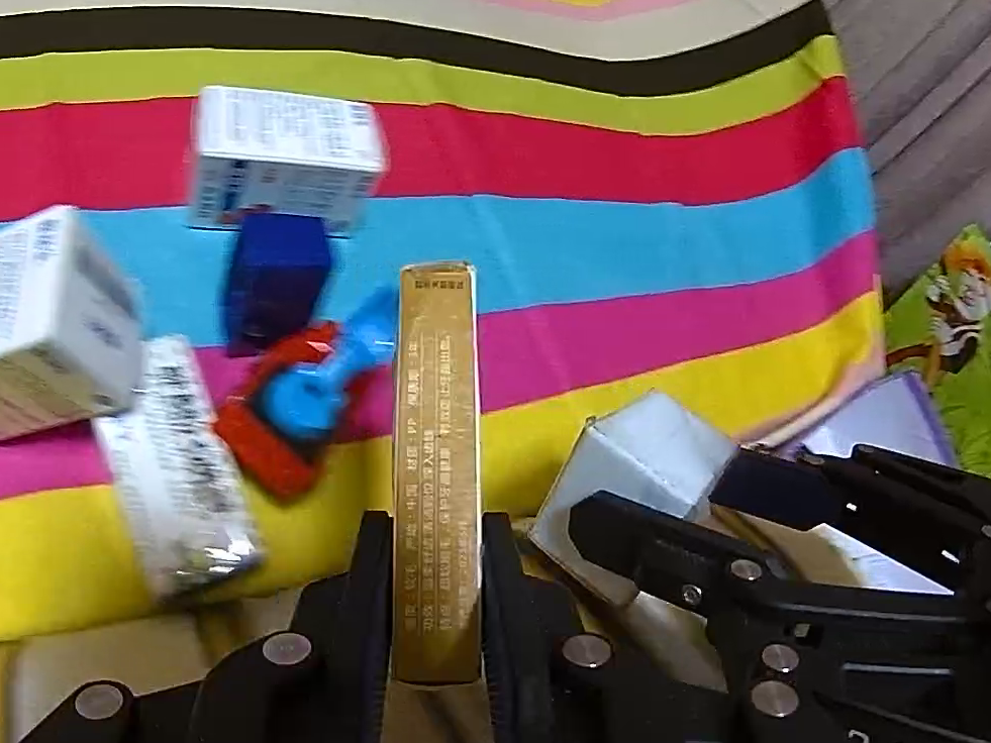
**Looking at the picture, what's the actual width of the gold dental box located at <435, 473>, in centimetres?**
1.5

**Any idea how far the printed white-and-blue box located at <282, 168> is from the red-and-blue toy vehicle located at <304, 399>, in centimetres?**
8.7

**How far is the gold dental box located at <435, 473> from me, looking through this camera, in centimetres?**
10.3

**Which of the red-and-blue toy vehicle and the printed white-and-blue box located at <282, 168> is at the greater distance from the camera?**
printed white-and-blue box

**which of the barcoded box located at <11, 329> and the dark blue cube does the camera see from farther away**
dark blue cube

